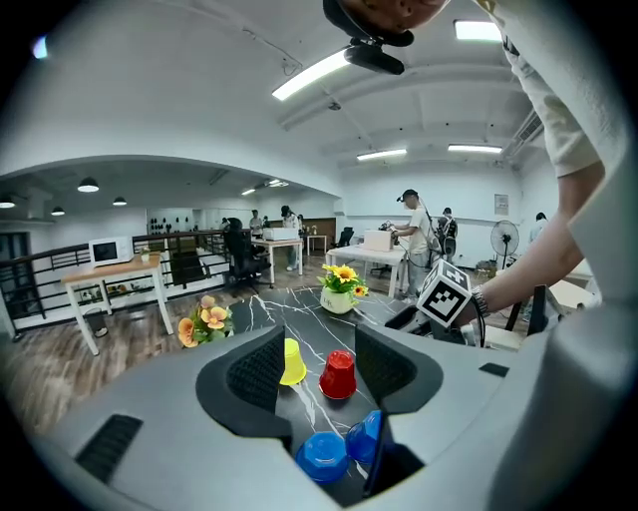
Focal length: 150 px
### If you measured from the camera, would the spot at (338,119) or the spot at (436,196) be closer?
Pretty sure it's the spot at (338,119).

### Give the 3D distance separating the spot at (340,159) and the spot at (436,196).
3.28m

### Please tell me the depth of the spot at (322,220) as seen from the camera.
It's roughly 6.07m from the lens.

